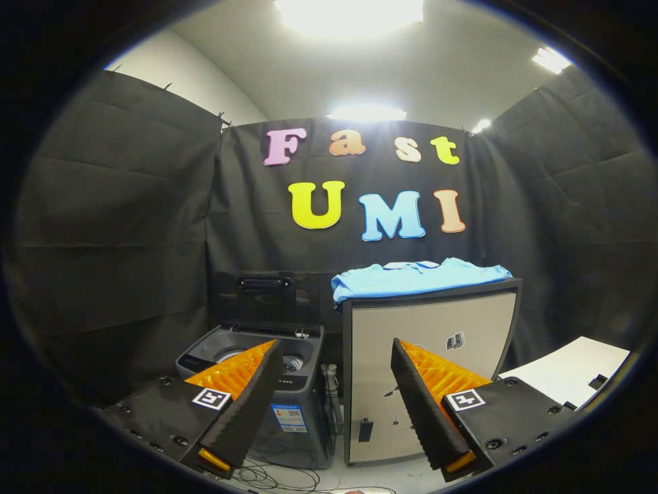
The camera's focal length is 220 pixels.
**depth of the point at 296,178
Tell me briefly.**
About 1273 millimetres from the camera.

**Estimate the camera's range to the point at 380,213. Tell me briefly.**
Roughly 1209 millimetres.

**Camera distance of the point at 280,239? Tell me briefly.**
The point at 280,239 sits about 1214 millimetres away.

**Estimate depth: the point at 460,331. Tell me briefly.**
Approximately 348 millimetres.

